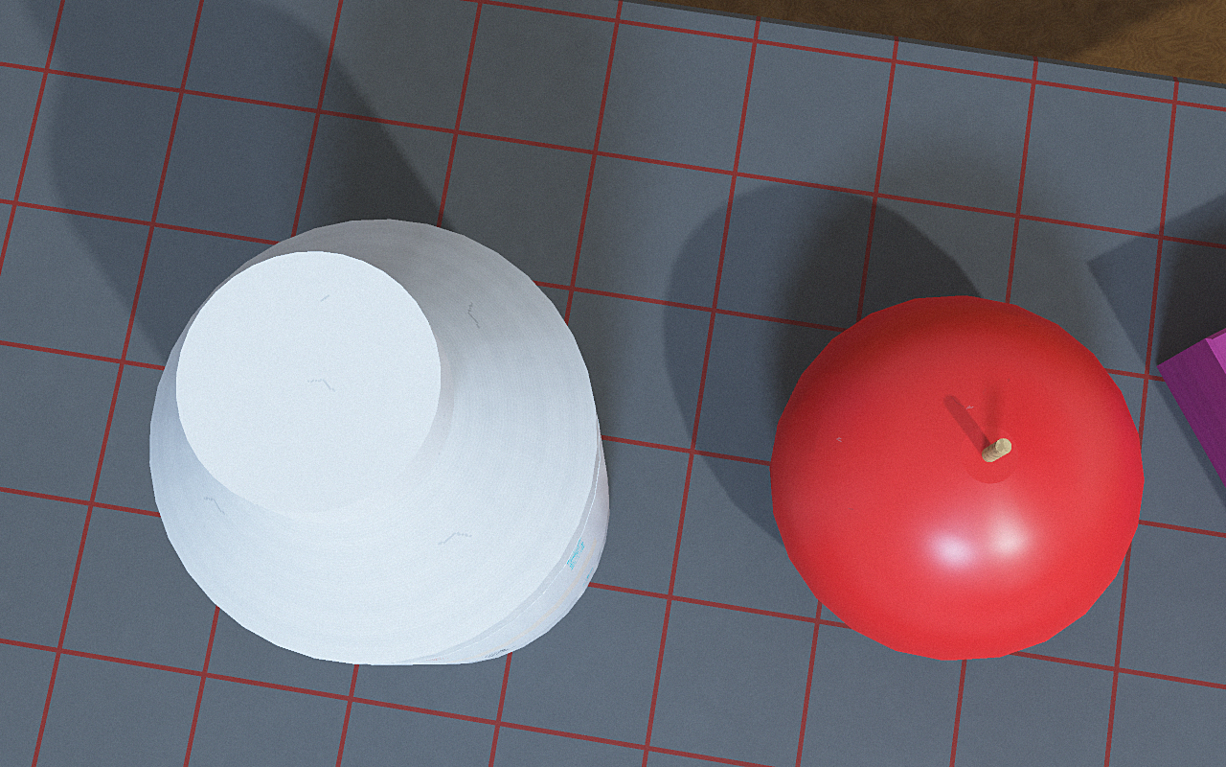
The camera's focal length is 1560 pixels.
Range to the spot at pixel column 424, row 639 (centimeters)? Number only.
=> 21.1
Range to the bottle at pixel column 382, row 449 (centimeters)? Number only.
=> 17.5
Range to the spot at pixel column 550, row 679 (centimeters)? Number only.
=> 31.1
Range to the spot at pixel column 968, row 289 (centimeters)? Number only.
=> 32.4
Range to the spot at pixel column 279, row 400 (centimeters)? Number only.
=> 17.6
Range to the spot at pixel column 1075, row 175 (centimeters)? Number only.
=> 32.7
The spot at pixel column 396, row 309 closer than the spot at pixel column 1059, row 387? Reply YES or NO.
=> YES.
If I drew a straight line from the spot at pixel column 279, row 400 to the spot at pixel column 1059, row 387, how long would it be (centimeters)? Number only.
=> 14.1
